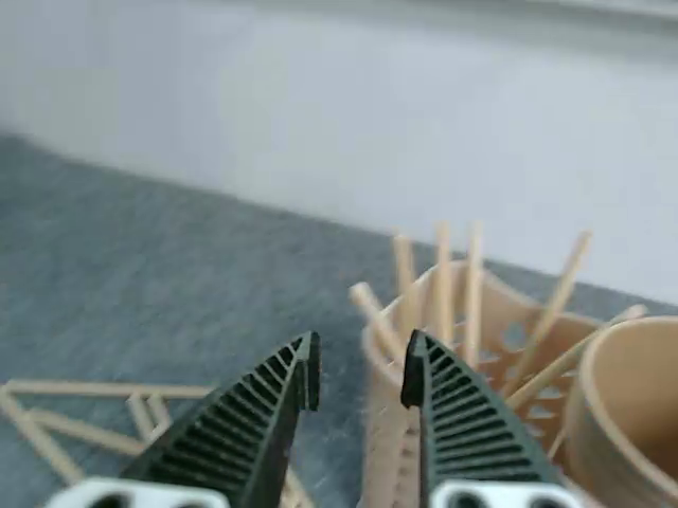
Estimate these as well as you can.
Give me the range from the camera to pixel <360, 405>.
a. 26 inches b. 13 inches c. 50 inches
b
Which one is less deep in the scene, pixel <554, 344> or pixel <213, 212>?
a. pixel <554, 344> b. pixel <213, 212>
a
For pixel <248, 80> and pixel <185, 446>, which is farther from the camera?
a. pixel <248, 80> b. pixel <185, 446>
a
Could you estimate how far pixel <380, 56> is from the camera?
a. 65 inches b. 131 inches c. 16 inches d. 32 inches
c
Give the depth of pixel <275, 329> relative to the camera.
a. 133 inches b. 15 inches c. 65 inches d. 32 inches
b
